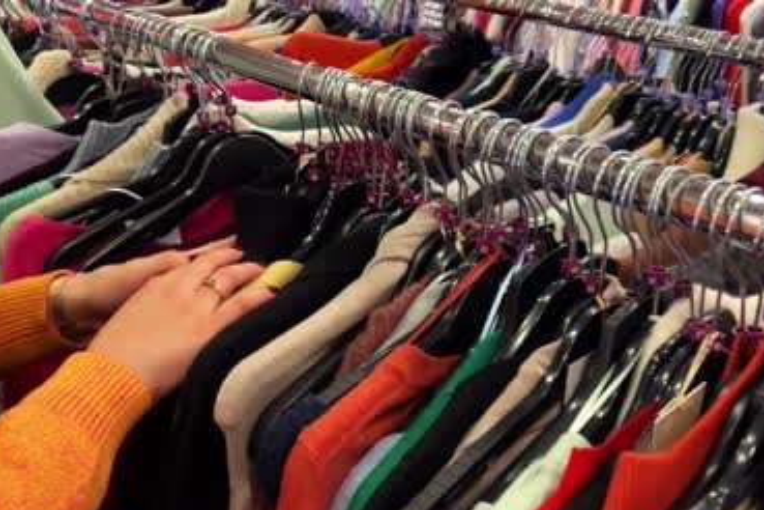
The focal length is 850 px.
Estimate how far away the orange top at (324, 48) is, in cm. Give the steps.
Opposite edges: (282, 43), (370, 55)
Actual size ≈ 15.1 cm
Apparent size = √((370 - 282)² + (55 - 43)²) = 89 px
Distance = focal length · actual size / apparent size = 850 · 15.1 / 89 = 144.2 cm
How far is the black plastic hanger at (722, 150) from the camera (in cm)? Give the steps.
Opposite edges: (731, 125), (716, 177)
Actual size ≈ 6.8 cm
Apparent size = √((731 - 716)² + (177 - 125)²) = 54 px
Distance = focal length · actual size / apparent size = 850 · 6.8 / 54 = 107.0 cm
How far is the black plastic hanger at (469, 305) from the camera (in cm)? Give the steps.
Opposite edges: (424, 350), (511, 265)
Actual size ≈ 9.5 cm
Apparent size = √((511 - 424)² + (350 - 265)²) = 122 px
Distance = focal length · actual size / apparent size = 850 · 9.5 / 122 = 66.2 cm
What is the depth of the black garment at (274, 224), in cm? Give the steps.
Opposite edges: (233, 210), (316, 210)
Actual size ≈ 7.7 cm
Apparent size = 316 - 233 = 83 px
Distance = focal length · actual size / apparent size = 850 · 7.7 / 83 = 78.9 cm
